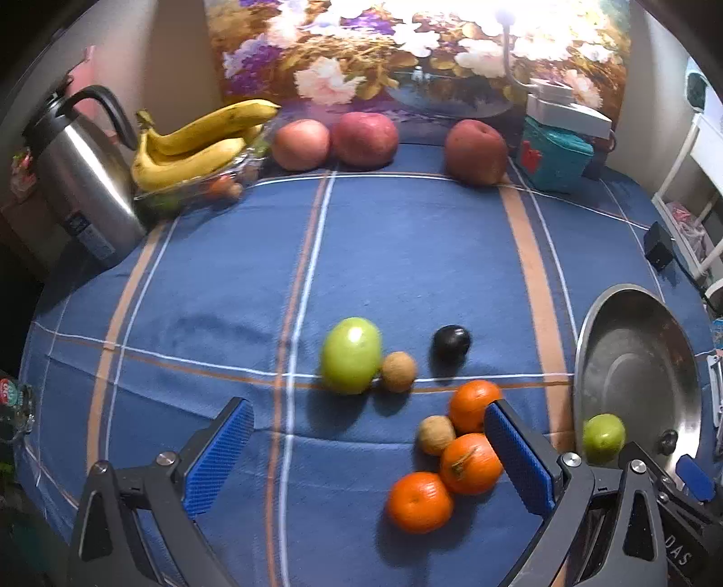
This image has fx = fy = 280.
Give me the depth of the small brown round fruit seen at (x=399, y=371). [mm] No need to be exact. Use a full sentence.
The camera sees the small brown round fruit seen at (x=399, y=371) at a depth of 170 mm.
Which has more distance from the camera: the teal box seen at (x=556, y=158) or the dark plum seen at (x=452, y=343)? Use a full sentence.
When the dark plum seen at (x=452, y=343) and the teal box seen at (x=556, y=158) are compared by camera distance, the farther is the teal box.
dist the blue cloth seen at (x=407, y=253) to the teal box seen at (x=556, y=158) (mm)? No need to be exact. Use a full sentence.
In the real scene, the blue cloth seen at (x=407, y=253) and the teal box seen at (x=556, y=158) are separated by 229 mm, point to point.
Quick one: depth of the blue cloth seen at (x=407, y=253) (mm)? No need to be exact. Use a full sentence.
The camera sees the blue cloth seen at (x=407, y=253) at a depth of 233 mm.
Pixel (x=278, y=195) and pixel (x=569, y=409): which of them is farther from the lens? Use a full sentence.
In terms of distance to the camera, between pixel (x=278, y=195) and pixel (x=569, y=409) the larger belongs to pixel (x=278, y=195).
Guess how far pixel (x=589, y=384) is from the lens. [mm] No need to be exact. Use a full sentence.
The scene depth at pixel (x=589, y=384) is 173 mm.
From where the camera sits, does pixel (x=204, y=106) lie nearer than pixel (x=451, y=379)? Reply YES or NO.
NO
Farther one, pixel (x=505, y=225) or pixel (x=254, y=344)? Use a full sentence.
Seen from the camera, of pixel (x=505, y=225) and pixel (x=254, y=344) the further one is pixel (x=505, y=225).
